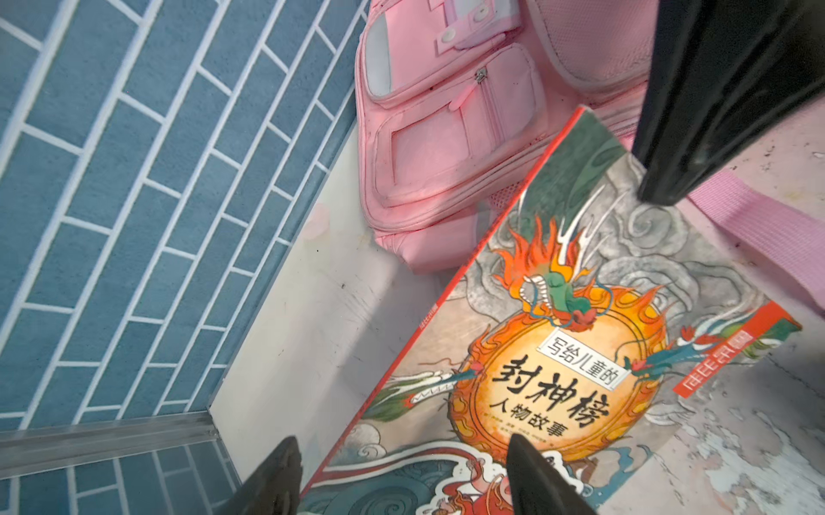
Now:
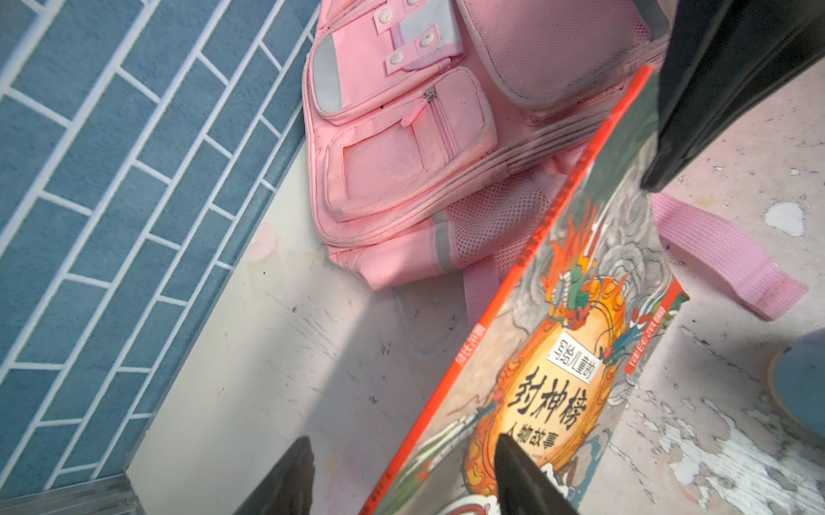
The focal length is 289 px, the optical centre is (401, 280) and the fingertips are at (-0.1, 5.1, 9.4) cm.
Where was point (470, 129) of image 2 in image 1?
[520, 113]
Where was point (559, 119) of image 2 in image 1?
[618, 103]
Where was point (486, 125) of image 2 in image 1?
[537, 109]
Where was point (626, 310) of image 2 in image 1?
[667, 325]
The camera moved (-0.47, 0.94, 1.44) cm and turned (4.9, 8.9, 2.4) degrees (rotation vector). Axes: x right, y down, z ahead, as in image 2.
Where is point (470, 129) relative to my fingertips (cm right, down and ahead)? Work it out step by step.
Match in image 1: (520, 113)
Lens distortion: small
Without the rotation = (520, 113) rotated by (-4.9, -8.9, -2.4) degrees = (461, 148)
Parallax in y = 148 − 129 = 19 px
Pixels from centre = 148 − 280 = -132 px
Depth = (focal length × move down − pixels from centre × move ahead) / parallax = (289 × 0.94 − (-132) × 1.44) / 19 = (271.66 − (-190.08)) / 19 = 461.74 / 19 = 24.3 cm
Right of the camera ≈ 5.8 cm
Down from the camera ≈ -11.9 cm
From the fingertips = (right, down, depth) − fingertips = (5.8, -11.9, 24.3) − (-0.1, 5.1, 9.4) = (5.9, -17.0, 14.9) cm
If I closed now, would that point be between the fingertips? no
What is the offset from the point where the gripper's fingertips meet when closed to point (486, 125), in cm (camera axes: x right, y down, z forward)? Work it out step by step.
Match in image 1: (537, 109)
Lens distortion: small
Without the rotation = (537, 109) rotated by (-4.9, -8.9, -2.4) degrees = (475, 145)
Parallax in y = 145 − 125 = 20 px
Pixels from centre = 145 − 280 = -135 px
Depth = (focal length × move down − pixels from centre × move ahead) / parallax = (289 × 0.94 − (-135) × 1.44) / 20 = (271.66 − (-194.4)) / 20 = 466.06 / 20 = 23.3 cm
Right of the camera ≈ 6.9 cm
Down from the camera ≈ -11.7 cm
From the fingertips = (right, down, depth) − fingertips = (6.9, -11.7, 23.3) − (-0.1, 5.1, 9.4) = (7.0, -16.8, 13.9) cm
If I closed now, would that point be between the fingertips? no
